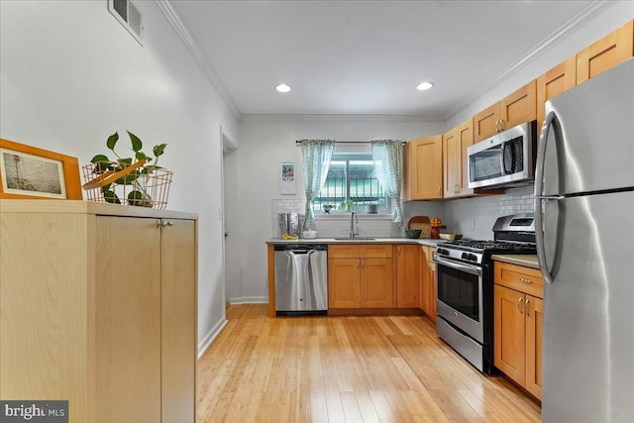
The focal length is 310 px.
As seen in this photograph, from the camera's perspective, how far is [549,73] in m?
2.12

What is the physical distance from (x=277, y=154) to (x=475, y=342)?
3236mm

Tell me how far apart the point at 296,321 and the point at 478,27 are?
329cm

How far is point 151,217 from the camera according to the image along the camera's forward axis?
3.37 ft

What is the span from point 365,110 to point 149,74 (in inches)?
115

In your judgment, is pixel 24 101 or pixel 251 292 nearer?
pixel 24 101

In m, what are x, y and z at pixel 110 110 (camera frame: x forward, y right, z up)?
(1.51, -0.99, 0.49)

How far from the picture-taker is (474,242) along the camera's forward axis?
122 inches

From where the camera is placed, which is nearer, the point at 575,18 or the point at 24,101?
the point at 24,101

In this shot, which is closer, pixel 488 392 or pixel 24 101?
pixel 24 101

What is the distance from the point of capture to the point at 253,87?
3.48 meters

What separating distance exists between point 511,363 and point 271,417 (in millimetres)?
1598

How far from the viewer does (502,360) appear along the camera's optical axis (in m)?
2.19

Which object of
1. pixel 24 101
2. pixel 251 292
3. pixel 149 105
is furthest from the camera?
pixel 251 292

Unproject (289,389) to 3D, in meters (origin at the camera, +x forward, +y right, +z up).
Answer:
(2.12, -0.18, -1.21)

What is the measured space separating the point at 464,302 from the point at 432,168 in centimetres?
189

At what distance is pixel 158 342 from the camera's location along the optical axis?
42.6 inches

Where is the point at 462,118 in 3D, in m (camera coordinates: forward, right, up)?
(4.08, 1.89, 1.21)

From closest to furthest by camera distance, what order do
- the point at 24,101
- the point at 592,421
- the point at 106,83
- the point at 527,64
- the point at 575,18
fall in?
the point at 24,101 < the point at 592,421 < the point at 106,83 < the point at 575,18 < the point at 527,64

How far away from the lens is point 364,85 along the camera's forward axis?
3.44 metres

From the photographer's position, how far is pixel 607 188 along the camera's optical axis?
1180 mm

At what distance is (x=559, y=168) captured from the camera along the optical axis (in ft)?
4.61

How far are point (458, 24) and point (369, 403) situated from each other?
9.02 ft
